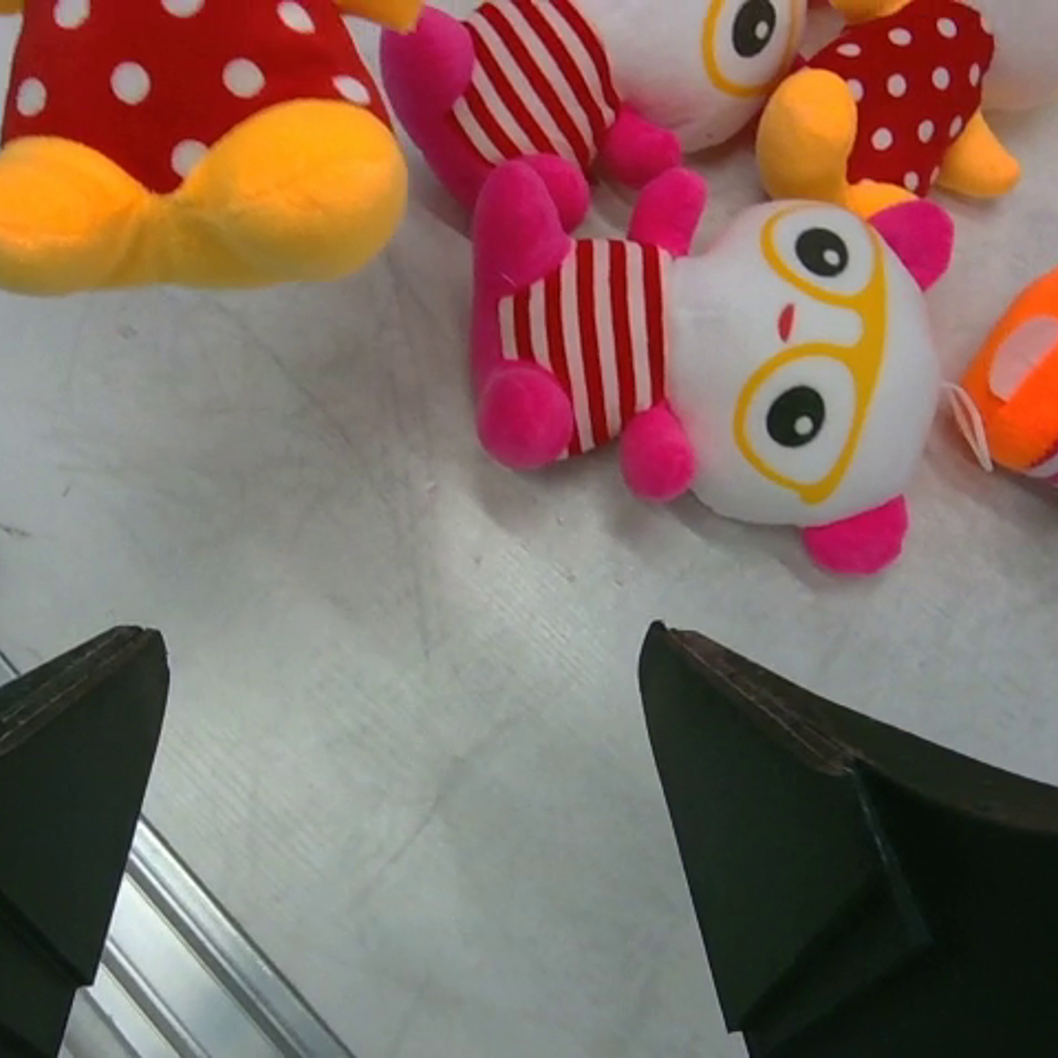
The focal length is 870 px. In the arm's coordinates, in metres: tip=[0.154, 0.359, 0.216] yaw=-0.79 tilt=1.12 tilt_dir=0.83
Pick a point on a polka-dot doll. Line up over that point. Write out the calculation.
Polka-dot doll: at (195, 142)
Going straight down, the gripper lands at: (441, 698)
Gap right in the image ~ -0.041 m
Gap up in the image ~ 0.104 m
Image right, in the arm's axes = (cos(yaw), sin(yaw)) = (cos(-0.79), sin(-0.79)) = (0.704, -0.710)
Image up, in the arm's axes = (-sin(yaw), cos(yaw)) = (0.710, 0.704)
Move = gap right * image right + gap up * image up = -0.041 * (0.704, -0.710) + 0.104 * (0.710, 0.704) = (0.045, 0.102) m
Goal = tip + move = (0.154, 0.359) + (0.045, 0.102) = (0.199, 0.461) m
Length of the move = sqrt(0.045**2 + 0.102**2) = 0.111 m
Lined up before moving (within 0.02 m)? 0.111 >= 0.02, so no
